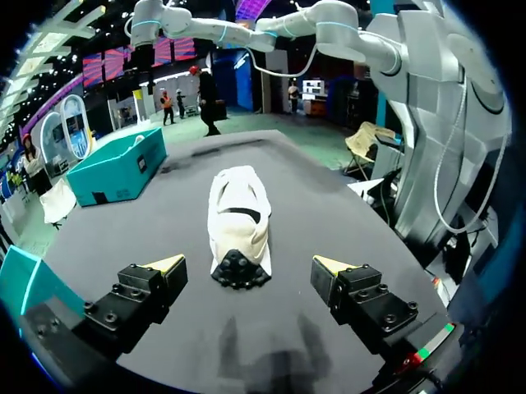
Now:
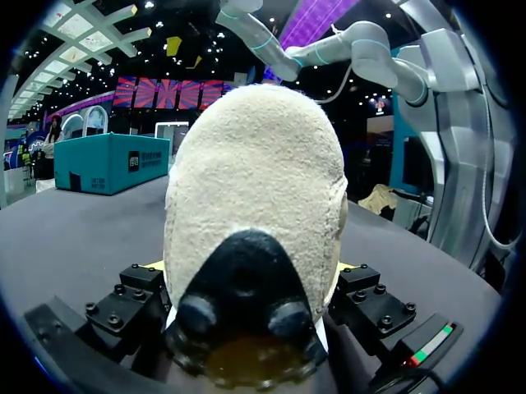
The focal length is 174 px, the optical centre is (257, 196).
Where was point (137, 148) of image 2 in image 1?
[141, 153]
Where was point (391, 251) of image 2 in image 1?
[331, 217]
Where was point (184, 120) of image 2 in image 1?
[161, 76]
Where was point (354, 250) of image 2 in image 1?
[303, 217]
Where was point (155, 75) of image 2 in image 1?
[120, 44]
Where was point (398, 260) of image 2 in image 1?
[332, 225]
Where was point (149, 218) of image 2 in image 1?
[178, 213]
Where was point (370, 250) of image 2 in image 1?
[314, 216]
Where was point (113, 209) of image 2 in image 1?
[148, 212]
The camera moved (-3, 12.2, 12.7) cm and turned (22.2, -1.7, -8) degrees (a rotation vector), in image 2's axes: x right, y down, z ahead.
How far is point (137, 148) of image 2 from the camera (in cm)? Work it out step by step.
In image 1: (141, 153)
Lens distortion: too large to triangulate
Estimated depth ≈ 38.0 cm
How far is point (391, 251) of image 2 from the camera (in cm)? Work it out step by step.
In image 1: (331, 217)
Lens distortion: too large to triangulate
Estimated depth ≈ 17.8 cm
